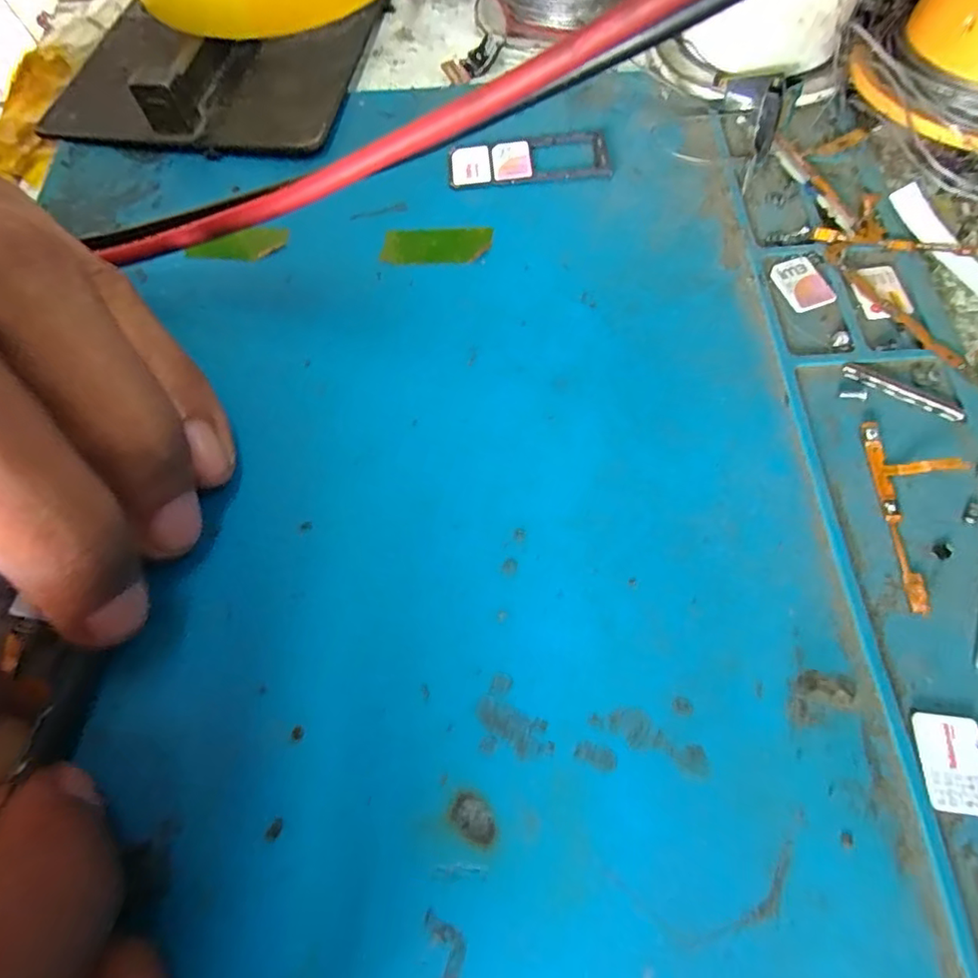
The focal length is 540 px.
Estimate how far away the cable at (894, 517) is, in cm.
9.0
